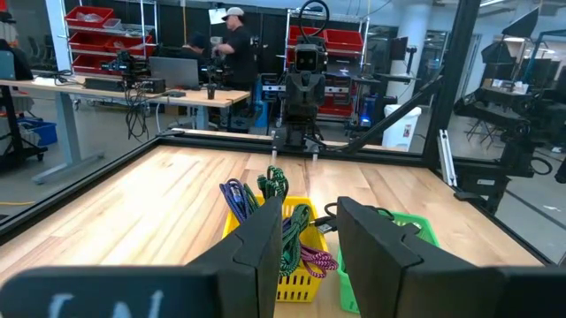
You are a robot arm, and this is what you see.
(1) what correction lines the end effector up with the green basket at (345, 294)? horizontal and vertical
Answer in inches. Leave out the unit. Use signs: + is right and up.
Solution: 2.0, -6.7
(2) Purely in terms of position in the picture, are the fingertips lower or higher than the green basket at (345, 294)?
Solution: Higher.
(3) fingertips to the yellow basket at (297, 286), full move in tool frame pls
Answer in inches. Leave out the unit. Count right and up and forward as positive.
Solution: 0.1, -6.4, 5.2
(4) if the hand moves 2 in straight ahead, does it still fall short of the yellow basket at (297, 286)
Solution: Yes.
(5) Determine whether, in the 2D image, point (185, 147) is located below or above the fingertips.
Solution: Above.
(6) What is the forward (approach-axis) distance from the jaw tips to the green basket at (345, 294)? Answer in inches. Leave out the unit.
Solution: 5.1
